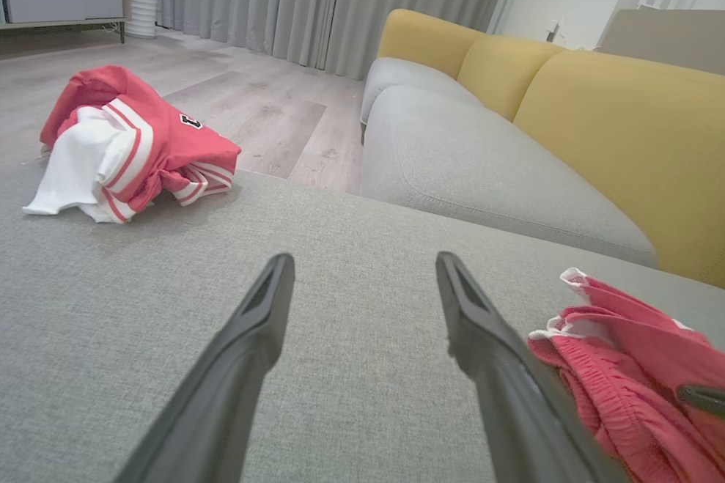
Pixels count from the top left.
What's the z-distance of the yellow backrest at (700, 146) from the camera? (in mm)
Roughly 709mm from the viewpoint.

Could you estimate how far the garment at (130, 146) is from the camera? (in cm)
Around 27.1cm.

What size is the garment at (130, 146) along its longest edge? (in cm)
About 20.7cm.

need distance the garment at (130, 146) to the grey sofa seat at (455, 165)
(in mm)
579mm or so.

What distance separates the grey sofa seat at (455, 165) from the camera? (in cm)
It's about 71.6cm away.

